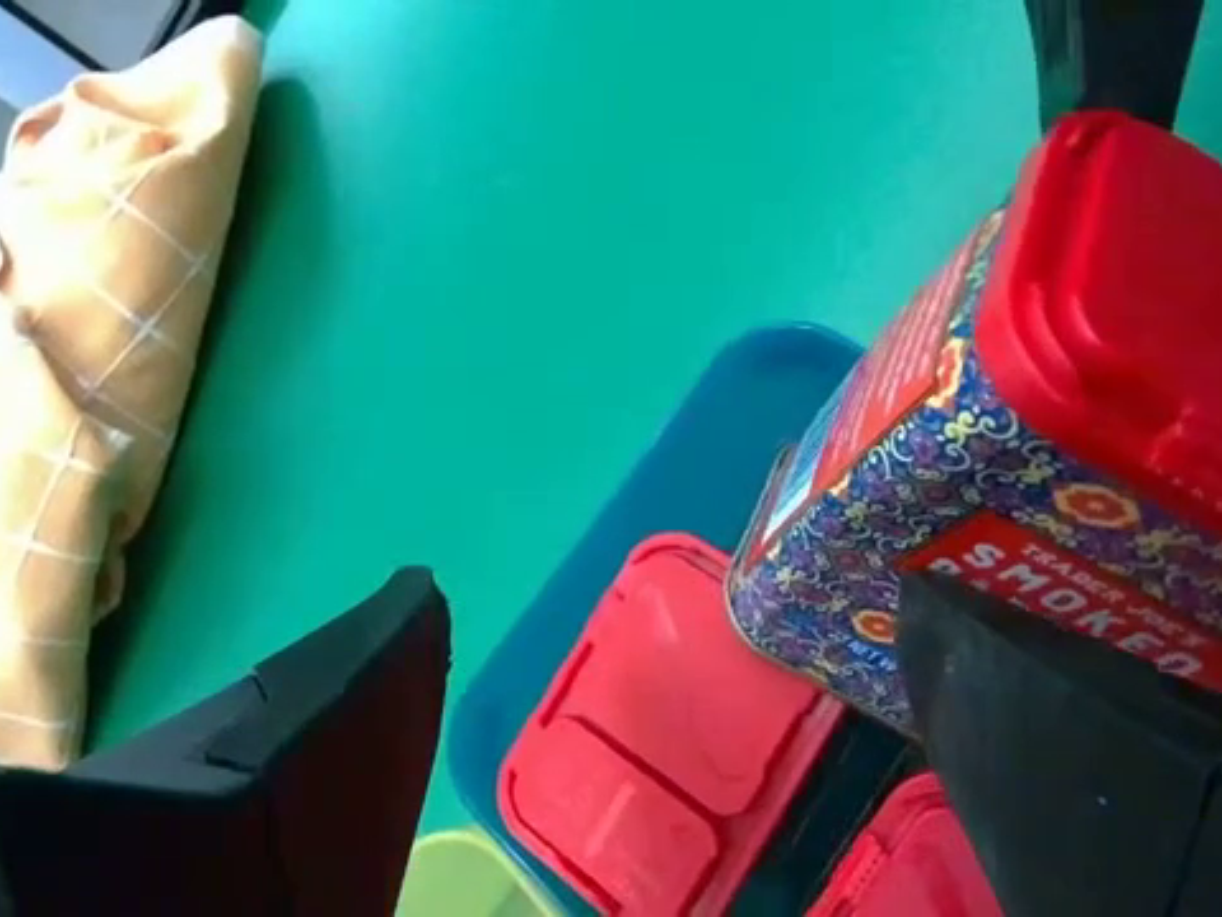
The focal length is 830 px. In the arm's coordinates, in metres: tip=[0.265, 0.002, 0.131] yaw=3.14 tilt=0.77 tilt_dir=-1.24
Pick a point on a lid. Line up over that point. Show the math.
Lid: at (1213, 319)
Going straight down, the gripper lands at: (723, 652)
Error right in the picture ≈ 0.059 m
Error up in the picture ≈ 0.019 m
Picture right, in the arm's axes = (cos(yaw), sin(yaw)) = (cos(3.14), sin(3.14)) = (-1.000, 0.002)
Picture up, in the arm's axes = (-sin(yaw), cos(yaw)) = (-0.002, -1.000)
Move = error right × picture right + error up × picture up = 0.059 × (-1.000, 0.002) + 0.019 × (-0.002, -1.000) = (-0.059, -0.019) m
Target = tip + move = (0.265, 0.002) + (-0.059, -0.019) = (0.206, -0.017) m
Length of the move = √((-0.059)² + (-0.019)²) = 0.062 m
Lined up before the move (within 0.02 m)? 0.062 ≥ 0.02, so no
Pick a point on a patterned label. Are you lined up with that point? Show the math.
Patterned label: at (1095, 505)
Going straight down, the gripper lands at: (723, 652)
Error right in the picture ≈ 0.047 m
Error up in the picture ≈ 0.003 m
Picture right, in the arm's axes = (cos(yaw), sin(yaw)) = (cos(3.14), sin(3.14)) = (-1.000, 0.002)
Picture up, in the arm's axes = (-sin(yaw), cos(yaw)) = (-0.002, -1.000)
Move = error right × picture right + error up × picture up = 0.047 × (-1.000, 0.002) + 0.003 × (-0.002, -1.000) = (-0.047, -0.003) m
Target = tip + move = (0.265, 0.002) + (-0.047, -0.003) = (0.218, -0.001) m
Length of the move = √((-0.047)² + (-0.003)²) = 0.047 m
Lined up (within 0.02 m)? 0.047 ≥ 0.02, so no
